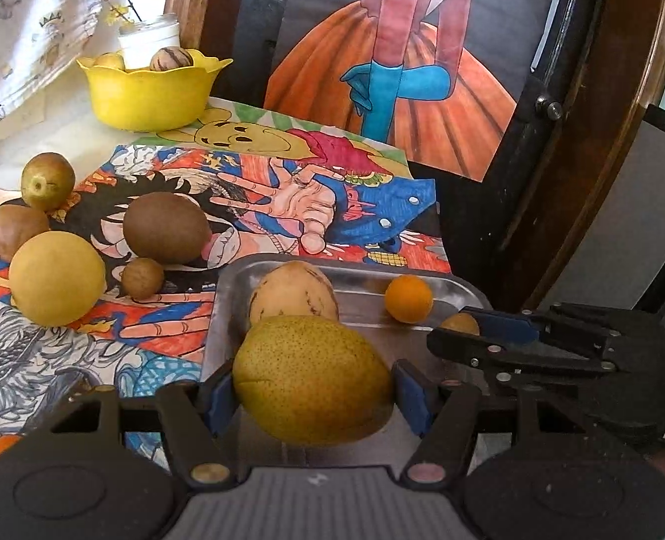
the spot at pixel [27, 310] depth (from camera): 0.149 m
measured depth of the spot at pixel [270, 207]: 0.340 m
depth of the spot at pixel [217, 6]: 0.508 m
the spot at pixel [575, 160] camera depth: 0.704 m
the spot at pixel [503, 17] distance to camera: 0.637 m
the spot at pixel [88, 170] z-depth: 0.321 m
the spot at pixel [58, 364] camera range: 0.152 m
